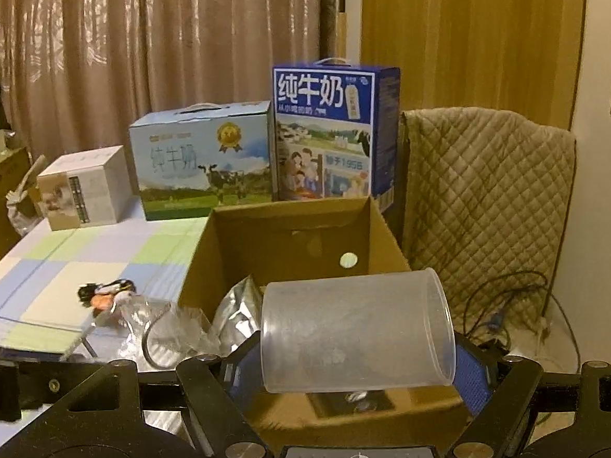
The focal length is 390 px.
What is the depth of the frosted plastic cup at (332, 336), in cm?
12.9
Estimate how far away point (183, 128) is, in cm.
62.8
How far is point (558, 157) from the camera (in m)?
0.765
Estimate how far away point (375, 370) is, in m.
0.119
